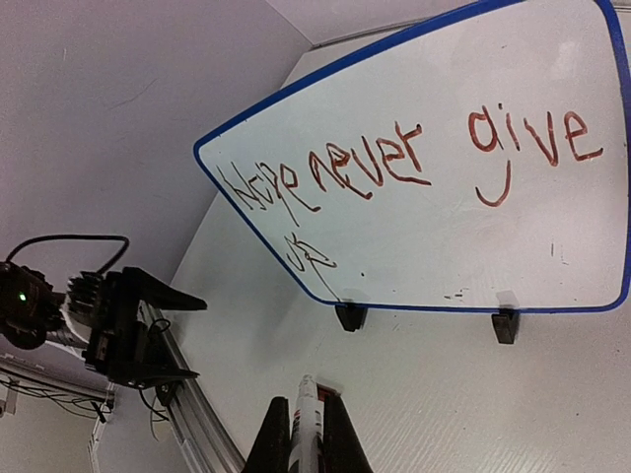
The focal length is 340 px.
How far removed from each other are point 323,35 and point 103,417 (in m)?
1.119

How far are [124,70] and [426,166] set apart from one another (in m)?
0.658

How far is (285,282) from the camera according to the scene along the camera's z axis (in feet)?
1.471

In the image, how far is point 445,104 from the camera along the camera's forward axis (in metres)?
0.140

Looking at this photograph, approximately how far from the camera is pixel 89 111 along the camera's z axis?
0.545 m

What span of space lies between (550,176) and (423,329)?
0.622ft

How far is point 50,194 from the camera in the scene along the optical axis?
538 millimetres

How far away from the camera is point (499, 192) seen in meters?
0.158

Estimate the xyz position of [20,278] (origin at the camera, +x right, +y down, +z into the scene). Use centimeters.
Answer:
(-26.5, 3.8, 23.2)

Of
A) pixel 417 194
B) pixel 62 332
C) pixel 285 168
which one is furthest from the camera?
pixel 62 332

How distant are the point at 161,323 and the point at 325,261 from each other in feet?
1.627

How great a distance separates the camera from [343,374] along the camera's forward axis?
324 millimetres

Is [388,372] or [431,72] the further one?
[388,372]

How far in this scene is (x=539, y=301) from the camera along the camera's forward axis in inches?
7.85

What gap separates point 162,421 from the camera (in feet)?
1.686

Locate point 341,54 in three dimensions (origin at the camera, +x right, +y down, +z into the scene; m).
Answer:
(0.068, -0.375, 0.630)

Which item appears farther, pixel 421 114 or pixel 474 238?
pixel 474 238

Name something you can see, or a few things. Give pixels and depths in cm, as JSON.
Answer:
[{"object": "marker", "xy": [306, 419], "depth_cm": 8.5}]
